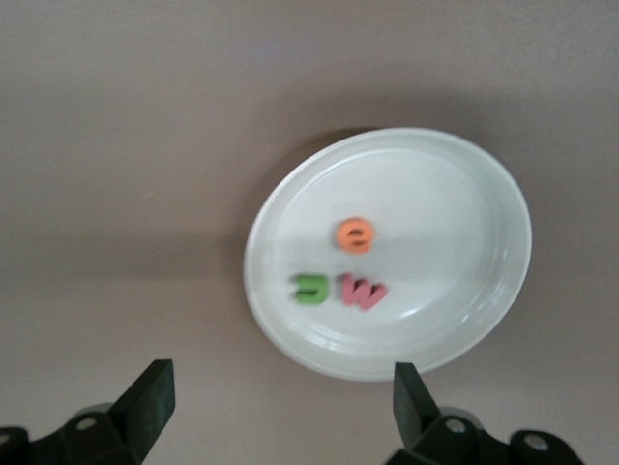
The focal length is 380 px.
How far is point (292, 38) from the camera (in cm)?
21.9
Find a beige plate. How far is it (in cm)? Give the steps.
Pixel: (463, 173)
Endpoints: (245, 285), (530, 223)
Apparent size = sqrt((530 - 245)^2 + (285 - 223)^2) = 292 px
Real size ≈ 19.8 cm
Depth = focal length * real size / apparent size = 380 * 19.8 / 292 = 25.8 cm
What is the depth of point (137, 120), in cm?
23.5
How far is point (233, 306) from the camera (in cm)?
29.7
